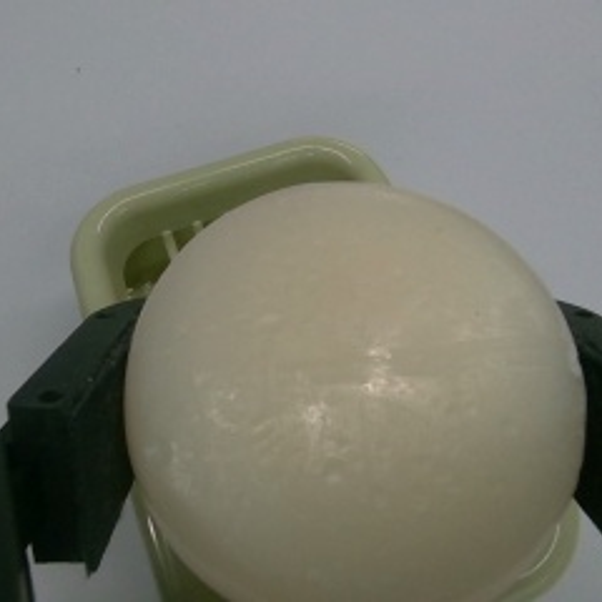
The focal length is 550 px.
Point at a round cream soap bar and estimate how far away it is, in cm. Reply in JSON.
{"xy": [357, 382], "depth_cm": 6.5}
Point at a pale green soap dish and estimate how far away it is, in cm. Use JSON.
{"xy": [134, 232], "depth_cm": 14.4}
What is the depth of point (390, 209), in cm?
7.8
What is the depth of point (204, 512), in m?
0.064
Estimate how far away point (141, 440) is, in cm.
7.0
